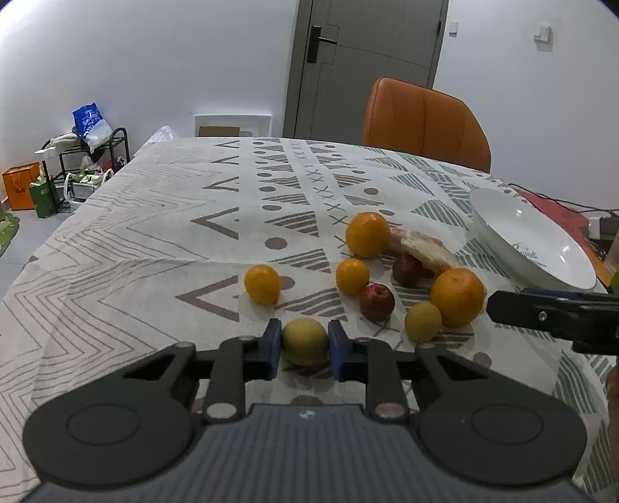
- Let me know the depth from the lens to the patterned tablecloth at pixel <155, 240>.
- Around 22.0 centimetres.
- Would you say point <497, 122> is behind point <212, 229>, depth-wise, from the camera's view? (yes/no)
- Yes.
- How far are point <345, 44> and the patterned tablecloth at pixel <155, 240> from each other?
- Around 165.9 centimetres.
